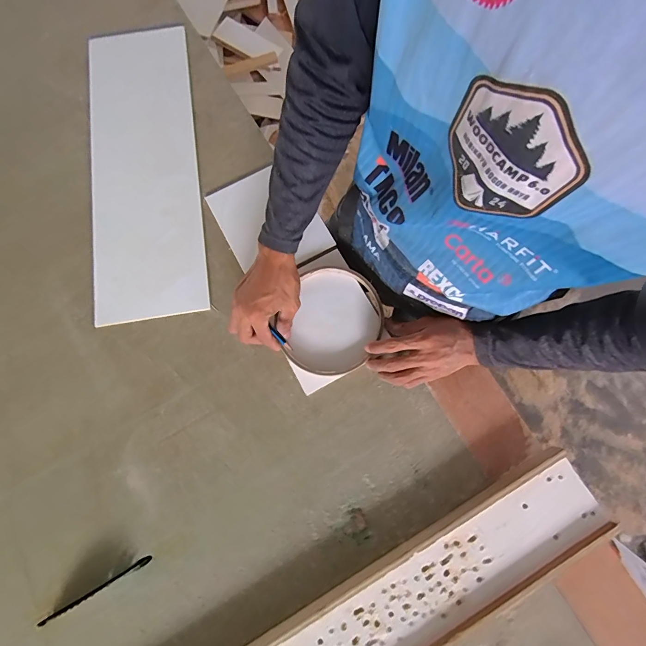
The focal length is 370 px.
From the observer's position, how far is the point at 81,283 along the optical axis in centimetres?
58.5

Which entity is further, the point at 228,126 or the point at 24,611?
the point at 228,126

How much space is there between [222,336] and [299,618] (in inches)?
15.01

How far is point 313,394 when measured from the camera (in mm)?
533

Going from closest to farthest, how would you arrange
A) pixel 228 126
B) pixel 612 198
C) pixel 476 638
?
pixel 612 198 < pixel 476 638 < pixel 228 126

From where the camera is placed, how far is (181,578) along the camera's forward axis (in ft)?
1.565

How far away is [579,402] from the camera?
125.2 cm

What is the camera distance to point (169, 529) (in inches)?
19.43

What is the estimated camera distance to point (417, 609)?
0.450 m

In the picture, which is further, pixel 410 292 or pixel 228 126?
pixel 228 126

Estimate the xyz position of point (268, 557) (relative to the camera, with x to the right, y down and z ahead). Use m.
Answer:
(-0.072, 0.309, 0.480)

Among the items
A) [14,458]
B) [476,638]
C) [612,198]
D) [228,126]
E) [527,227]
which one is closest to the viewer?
[612,198]

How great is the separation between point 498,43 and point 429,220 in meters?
0.167

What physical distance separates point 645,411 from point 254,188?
4.809 ft

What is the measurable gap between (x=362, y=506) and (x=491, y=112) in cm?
46.7

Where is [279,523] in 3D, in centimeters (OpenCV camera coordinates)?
(-5.8, 26.8, 48.9)

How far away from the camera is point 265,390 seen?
1.750ft

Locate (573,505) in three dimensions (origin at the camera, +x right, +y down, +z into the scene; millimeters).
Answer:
(324, 236, 473)

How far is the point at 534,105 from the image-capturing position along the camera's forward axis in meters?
0.230

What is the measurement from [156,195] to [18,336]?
30.5 cm

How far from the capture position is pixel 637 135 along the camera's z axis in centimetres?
20.9

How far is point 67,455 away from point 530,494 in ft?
2.094

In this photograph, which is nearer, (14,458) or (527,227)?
(527,227)
